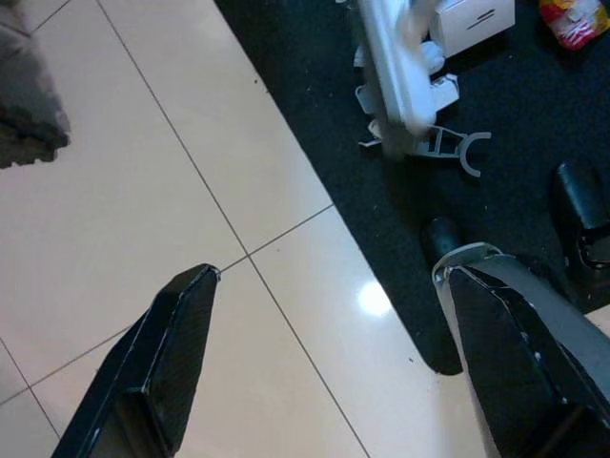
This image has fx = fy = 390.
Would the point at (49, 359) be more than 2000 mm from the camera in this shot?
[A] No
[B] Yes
A

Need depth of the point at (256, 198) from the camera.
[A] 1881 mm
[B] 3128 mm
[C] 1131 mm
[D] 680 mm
D

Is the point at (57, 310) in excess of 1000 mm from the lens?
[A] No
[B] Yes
A

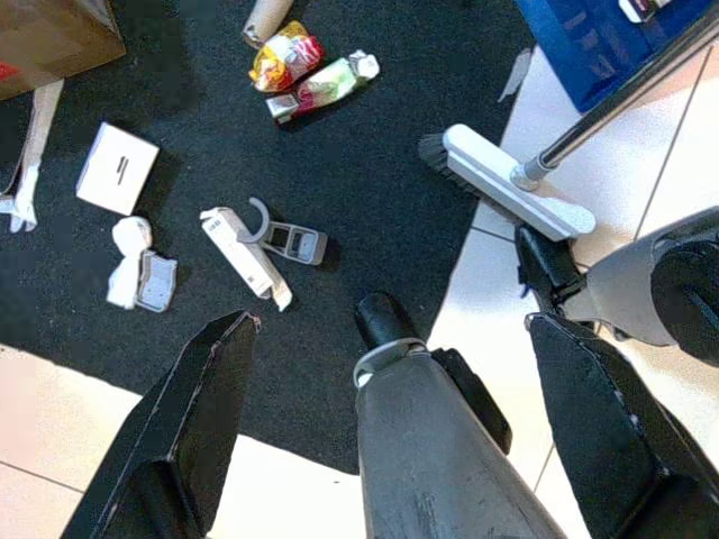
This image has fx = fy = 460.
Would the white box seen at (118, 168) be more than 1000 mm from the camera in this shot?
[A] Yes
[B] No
B

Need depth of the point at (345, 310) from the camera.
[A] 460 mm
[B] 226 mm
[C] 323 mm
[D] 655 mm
D

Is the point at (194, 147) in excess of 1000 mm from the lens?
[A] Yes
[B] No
B

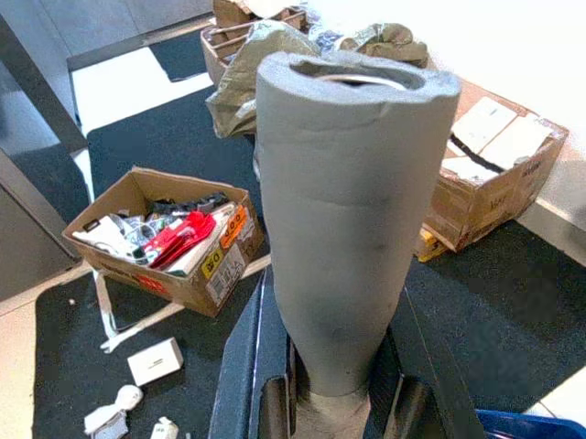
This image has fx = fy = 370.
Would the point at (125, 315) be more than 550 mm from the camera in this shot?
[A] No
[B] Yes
B

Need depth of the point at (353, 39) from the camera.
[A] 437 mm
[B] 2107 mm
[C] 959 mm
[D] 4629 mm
C

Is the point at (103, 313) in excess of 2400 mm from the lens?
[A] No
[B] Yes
A

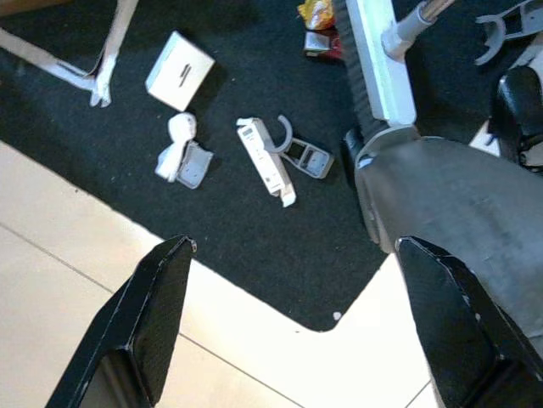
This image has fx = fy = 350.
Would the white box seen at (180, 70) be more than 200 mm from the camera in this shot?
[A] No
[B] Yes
B

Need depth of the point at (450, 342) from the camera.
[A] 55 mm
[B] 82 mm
B

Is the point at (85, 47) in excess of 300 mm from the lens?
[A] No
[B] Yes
B

